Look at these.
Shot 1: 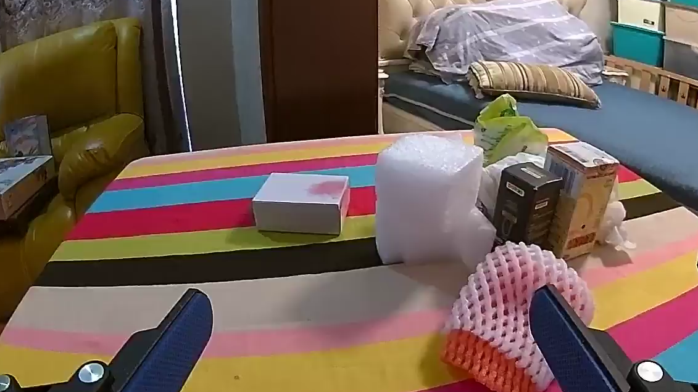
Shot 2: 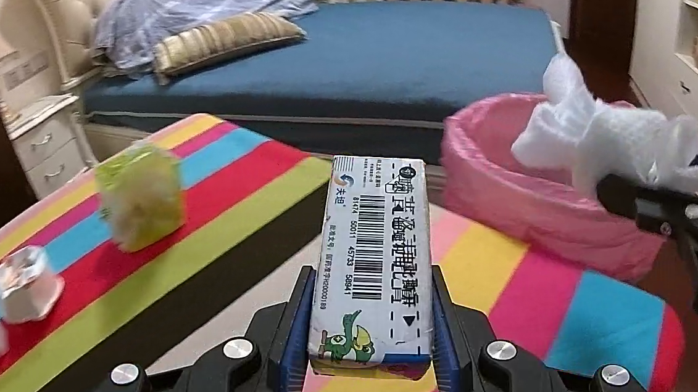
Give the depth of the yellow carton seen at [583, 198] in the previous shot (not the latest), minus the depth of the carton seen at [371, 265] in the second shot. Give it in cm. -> 18.3 cm
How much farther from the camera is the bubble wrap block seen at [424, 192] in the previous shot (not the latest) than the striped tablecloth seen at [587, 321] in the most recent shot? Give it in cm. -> 8.4 cm
